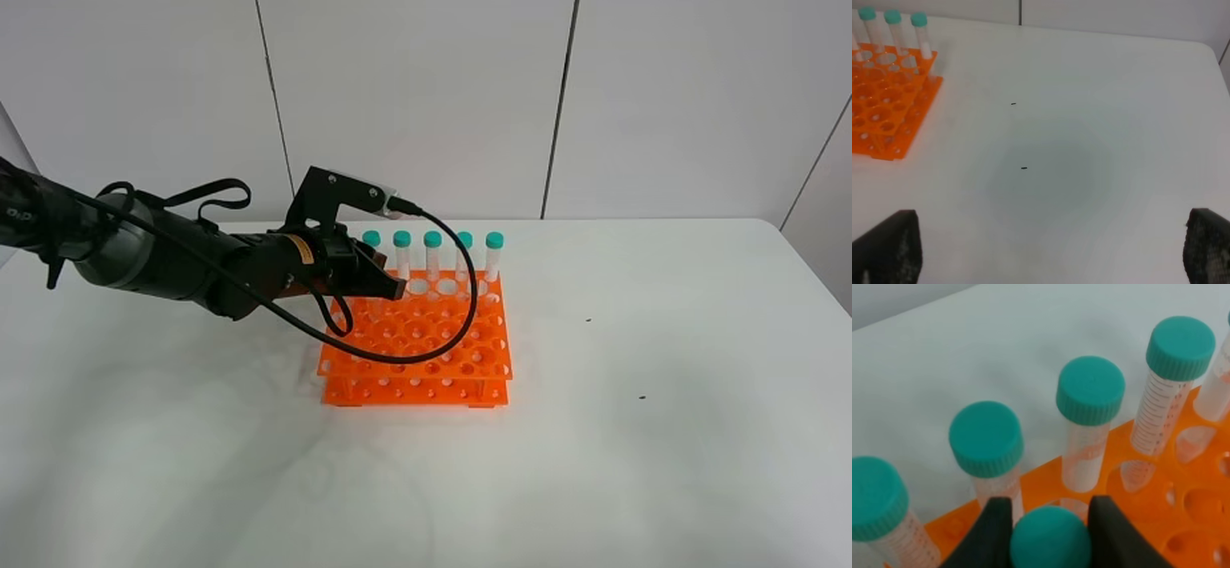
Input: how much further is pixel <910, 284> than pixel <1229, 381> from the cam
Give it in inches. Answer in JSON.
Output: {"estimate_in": 6}
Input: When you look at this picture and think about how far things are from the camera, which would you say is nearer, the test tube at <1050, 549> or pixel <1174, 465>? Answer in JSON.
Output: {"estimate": "test tube at <1050, 549>"}
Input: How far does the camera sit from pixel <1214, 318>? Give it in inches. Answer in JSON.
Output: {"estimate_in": 13}
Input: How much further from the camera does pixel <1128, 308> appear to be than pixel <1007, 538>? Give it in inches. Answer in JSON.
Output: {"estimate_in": 9}
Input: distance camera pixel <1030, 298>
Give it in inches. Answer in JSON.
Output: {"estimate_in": 13}
